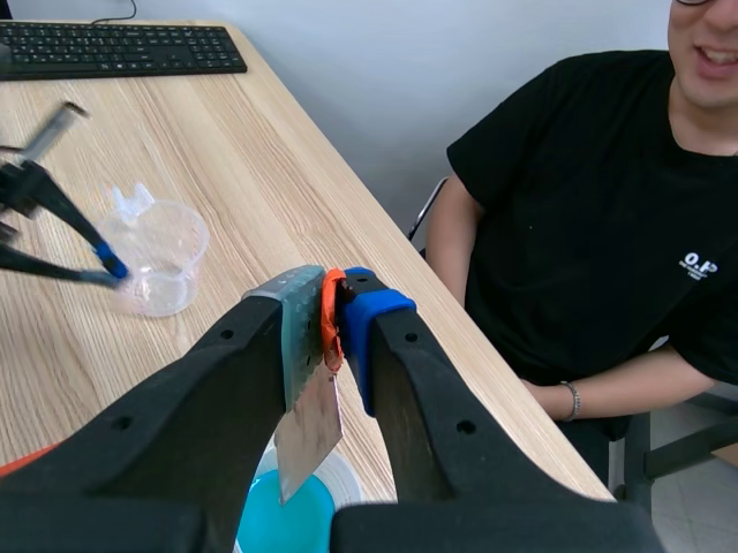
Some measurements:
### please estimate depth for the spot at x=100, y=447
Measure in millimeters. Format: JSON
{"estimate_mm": 58}

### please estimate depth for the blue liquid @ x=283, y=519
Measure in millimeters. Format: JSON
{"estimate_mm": 365}

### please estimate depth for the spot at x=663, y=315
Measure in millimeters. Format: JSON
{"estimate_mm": 617}

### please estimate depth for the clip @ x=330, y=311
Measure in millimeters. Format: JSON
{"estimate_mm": 122}

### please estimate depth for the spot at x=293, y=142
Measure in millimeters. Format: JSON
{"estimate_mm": 677}

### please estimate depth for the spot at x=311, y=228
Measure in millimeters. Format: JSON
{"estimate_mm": 584}

